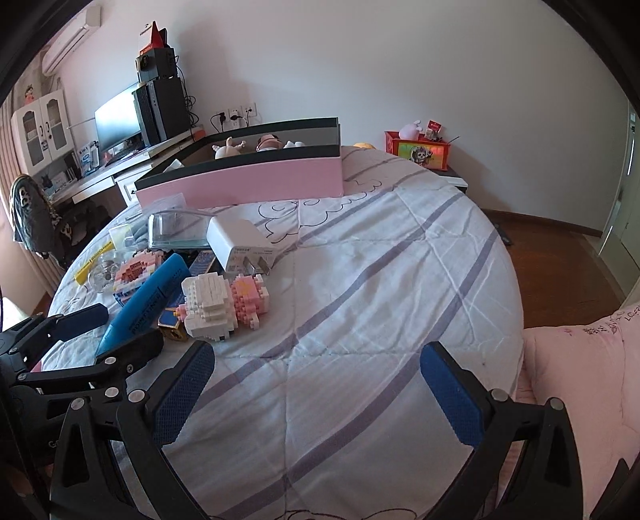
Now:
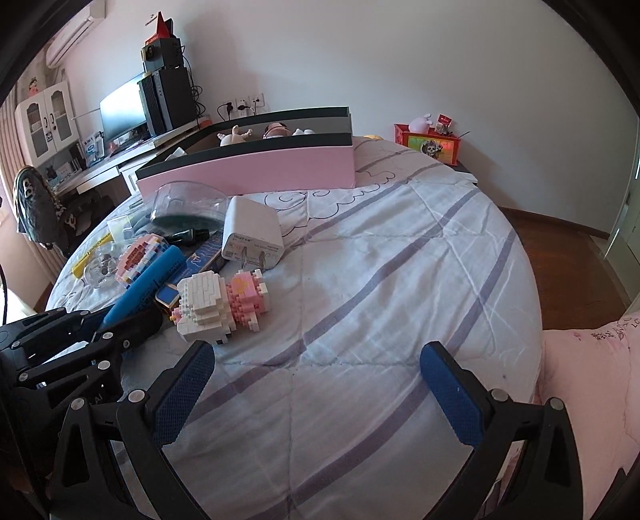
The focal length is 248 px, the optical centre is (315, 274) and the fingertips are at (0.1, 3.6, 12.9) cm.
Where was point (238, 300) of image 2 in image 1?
[242, 301]
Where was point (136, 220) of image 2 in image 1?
[137, 228]
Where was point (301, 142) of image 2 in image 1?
[291, 154]
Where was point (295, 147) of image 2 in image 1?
[287, 159]
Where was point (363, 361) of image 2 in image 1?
[349, 351]
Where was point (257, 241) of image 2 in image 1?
[255, 249]
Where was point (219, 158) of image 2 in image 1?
[214, 170]
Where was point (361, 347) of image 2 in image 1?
[347, 338]
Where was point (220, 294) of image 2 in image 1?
[227, 294]
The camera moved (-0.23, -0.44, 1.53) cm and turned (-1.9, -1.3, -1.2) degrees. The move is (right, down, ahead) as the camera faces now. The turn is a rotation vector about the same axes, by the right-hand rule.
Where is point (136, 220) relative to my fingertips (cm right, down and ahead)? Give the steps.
Match in image 1: (137, 228)
Lens distortion: too large to triangulate
Depth: about 19.3 cm
Right of the camera: about -17.7 cm
Down from the camera: about -5.3 cm
Offset = (right, down, depth) - fingertips = (-17.7, -5.3, 19.3) - (0.1, 3.6, 12.9) = (-17.8, -8.9, 6.4) cm
Between the fingers? no
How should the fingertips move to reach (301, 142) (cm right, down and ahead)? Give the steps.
Match in image 1: (291, 154)
Lens distortion: too large to triangulate
Depth: about 21.4 cm
Right of the camera: about -1.4 cm
Down from the camera: about -12.7 cm
Offset = (right, down, depth) - fingertips = (-1.4, -12.7, 21.4) - (0.1, 3.6, 12.9) = (-1.5, -16.3, 8.5) cm
Between the fingers? no
